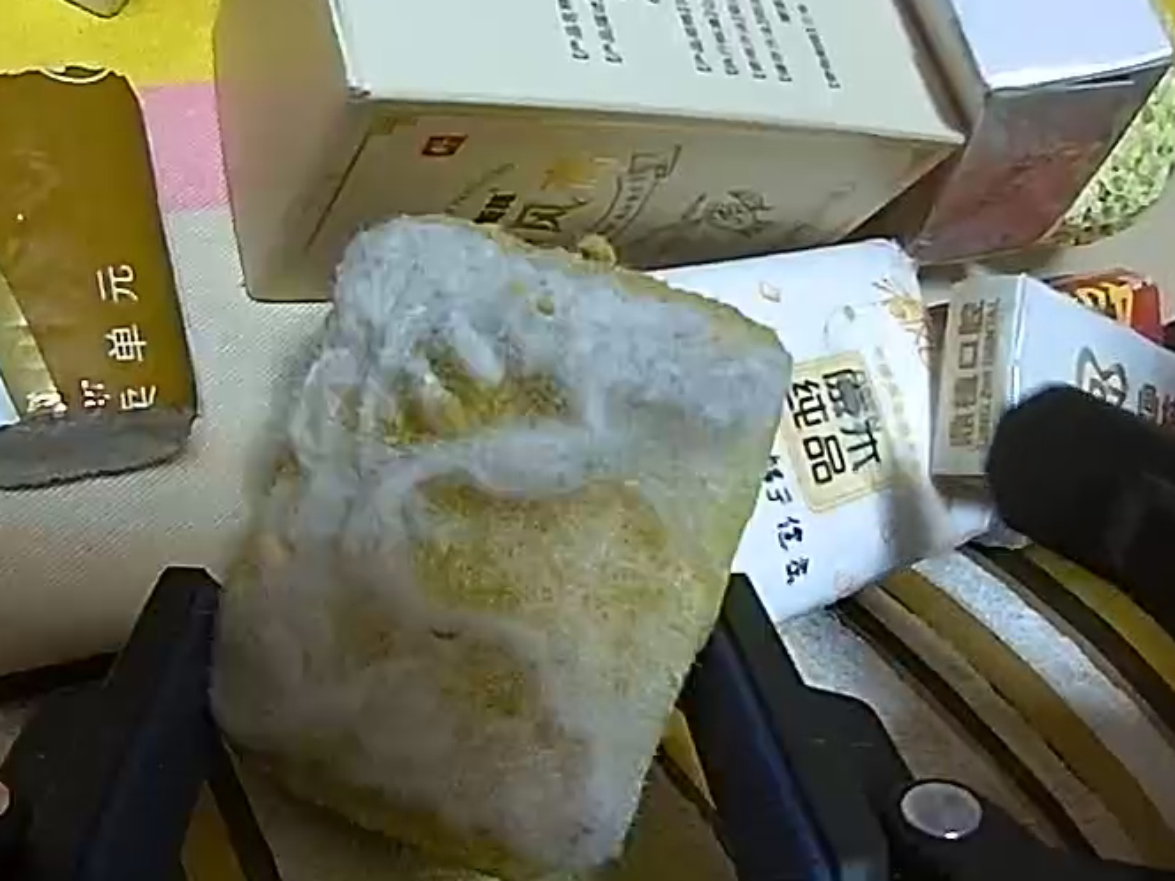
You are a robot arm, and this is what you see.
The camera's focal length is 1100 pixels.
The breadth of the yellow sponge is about 5 centimeters.
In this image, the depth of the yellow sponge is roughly 9 centimeters.
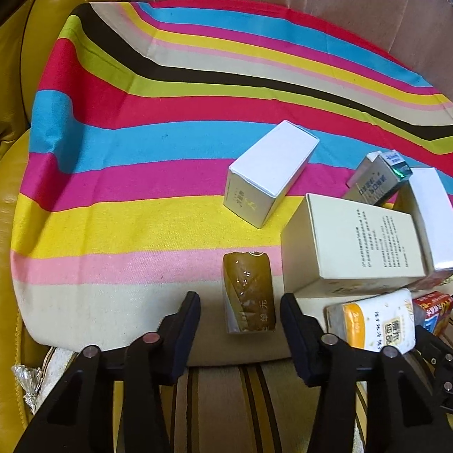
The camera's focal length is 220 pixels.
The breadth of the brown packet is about 3 centimeters.
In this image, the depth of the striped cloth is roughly 18 centimeters.
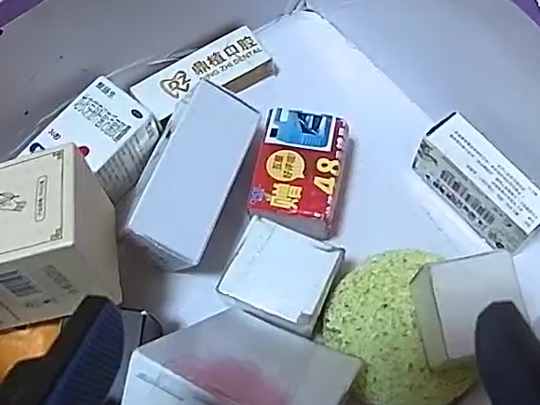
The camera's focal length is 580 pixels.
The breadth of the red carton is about 4 centimeters.
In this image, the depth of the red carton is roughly 27 centimeters.
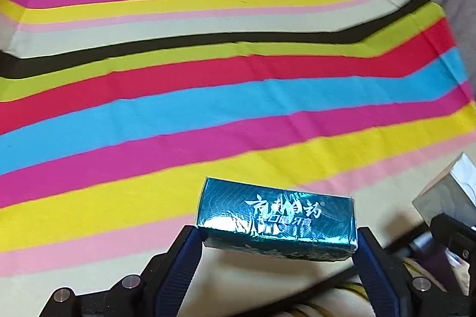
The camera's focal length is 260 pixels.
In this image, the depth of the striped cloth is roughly 29 centimeters.
